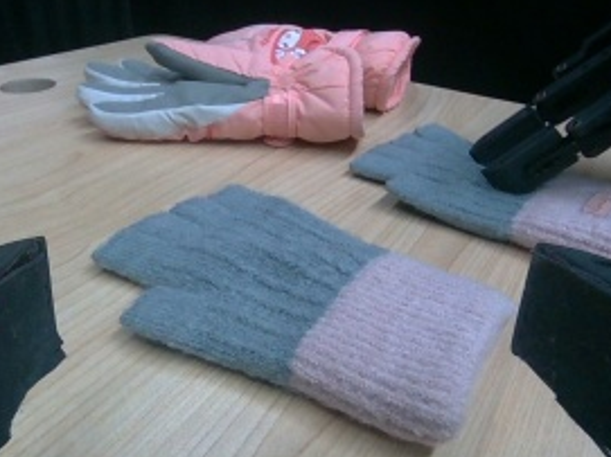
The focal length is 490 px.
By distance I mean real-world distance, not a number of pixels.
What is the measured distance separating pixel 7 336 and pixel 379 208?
22.4 cm

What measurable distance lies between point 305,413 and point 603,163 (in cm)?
29.7

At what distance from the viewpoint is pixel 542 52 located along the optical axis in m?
0.593

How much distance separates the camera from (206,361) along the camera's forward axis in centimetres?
16.8

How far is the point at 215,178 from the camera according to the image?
28.7 cm

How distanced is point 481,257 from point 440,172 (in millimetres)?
71

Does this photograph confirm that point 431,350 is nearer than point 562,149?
Yes

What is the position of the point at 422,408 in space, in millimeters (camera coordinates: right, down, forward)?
(32, 50, 138)

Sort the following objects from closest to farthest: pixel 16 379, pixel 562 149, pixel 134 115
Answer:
1. pixel 16 379
2. pixel 562 149
3. pixel 134 115

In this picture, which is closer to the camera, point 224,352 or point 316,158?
point 224,352

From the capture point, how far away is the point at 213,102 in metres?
0.316

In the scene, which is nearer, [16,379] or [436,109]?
[16,379]

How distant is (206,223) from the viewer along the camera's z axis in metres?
0.223

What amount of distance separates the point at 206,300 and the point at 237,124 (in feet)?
0.551

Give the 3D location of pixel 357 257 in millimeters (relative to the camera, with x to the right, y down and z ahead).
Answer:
(20, 12, 205)

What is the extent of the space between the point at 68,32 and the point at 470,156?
136.1cm

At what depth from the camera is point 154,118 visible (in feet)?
1.025

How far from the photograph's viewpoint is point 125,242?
20.3 cm

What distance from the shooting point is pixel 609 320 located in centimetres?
7.9

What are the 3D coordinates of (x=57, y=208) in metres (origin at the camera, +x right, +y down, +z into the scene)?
(-0.131, -0.011, 0.243)

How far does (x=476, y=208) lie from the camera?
263 millimetres

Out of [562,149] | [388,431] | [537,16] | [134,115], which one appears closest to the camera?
[388,431]

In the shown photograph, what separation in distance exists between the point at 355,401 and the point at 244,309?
0.051 metres
